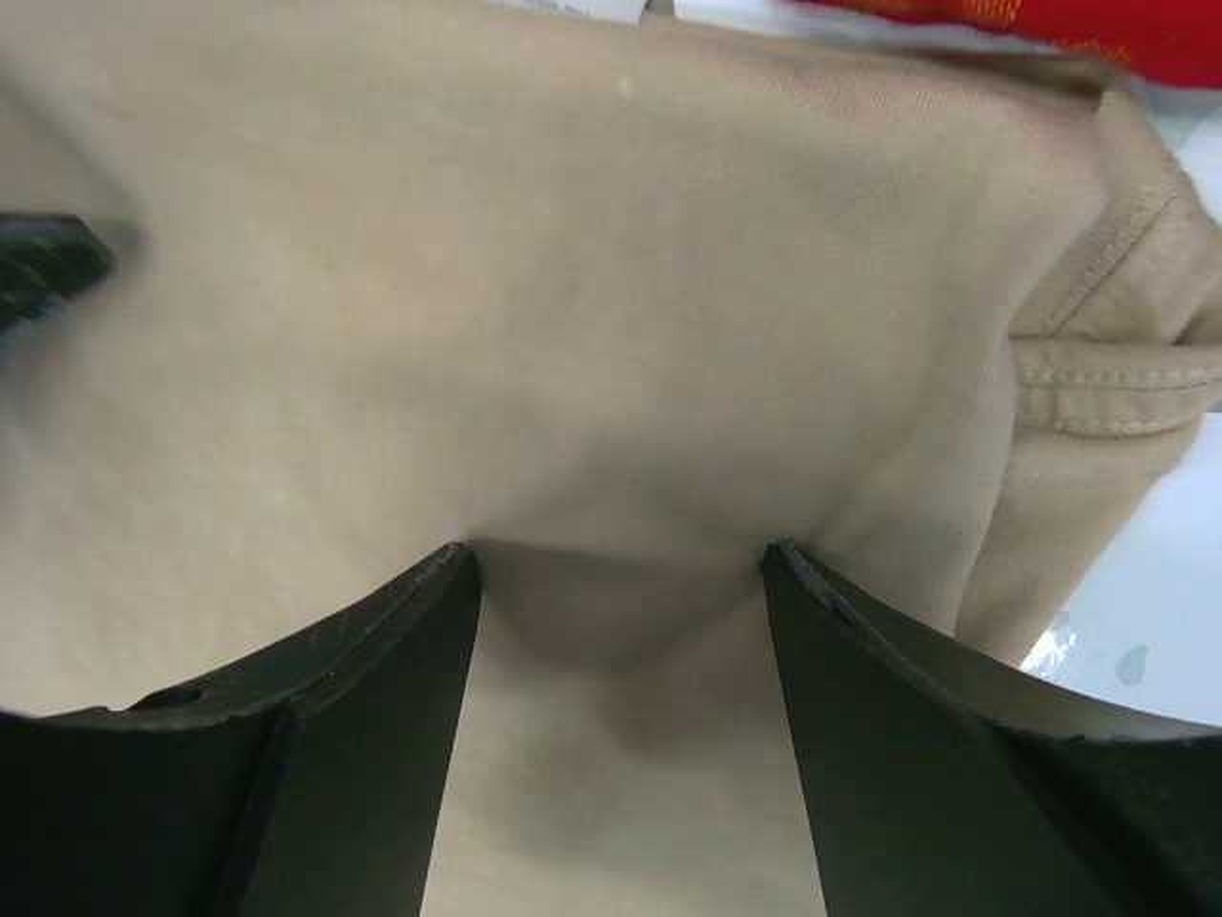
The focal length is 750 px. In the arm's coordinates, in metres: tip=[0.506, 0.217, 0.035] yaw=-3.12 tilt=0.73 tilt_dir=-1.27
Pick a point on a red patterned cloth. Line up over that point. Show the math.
Red patterned cloth: pixel (1169, 39)
Where the gripper would land: (619, 560)
Error right in the picture: about 0.079 m
Error up in the picture: about 0.081 m
Picture right, in the arm's axes = (cos(yaw), sin(yaw)) = (cos(-3.12), sin(-3.12)) = (-1.000, -0.022)
Picture up, in the arm's axes = (-sin(yaw), cos(yaw)) = (0.022, -1.000)
Move = error right * picture right + error up * picture up = 0.079 * (-1.000, -0.022) + 0.081 * (0.022, -1.000) = (-0.077, -0.083) m
New position = tip + move = (0.506, 0.217) + (-0.077, -0.083) = (0.429, 0.134) m
Distance to move = sqrt((-0.077)^2 + (-0.083)^2) = 0.113 m
Lined up before the move (within 0.02 m)? 0.113 >= 0.02, so no
